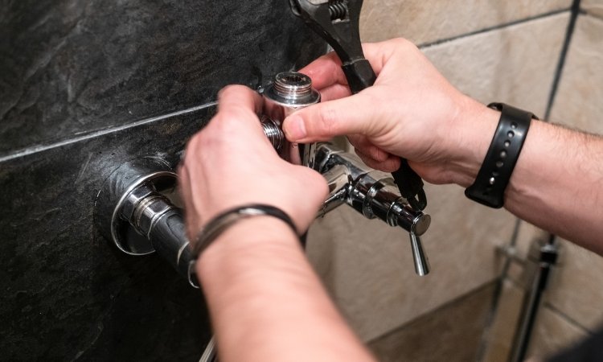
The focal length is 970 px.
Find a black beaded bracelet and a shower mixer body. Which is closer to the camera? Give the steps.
Black beaded bracelet: at (233, 220), depth ≈ 57.7 cm
Shower mixer body: at (340, 166), depth ≈ 70.4 cm
Depths: 57.7 < 70.4
Answer: black beaded bracelet
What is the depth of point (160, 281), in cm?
72.9
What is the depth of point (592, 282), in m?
1.035
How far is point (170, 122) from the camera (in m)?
0.677
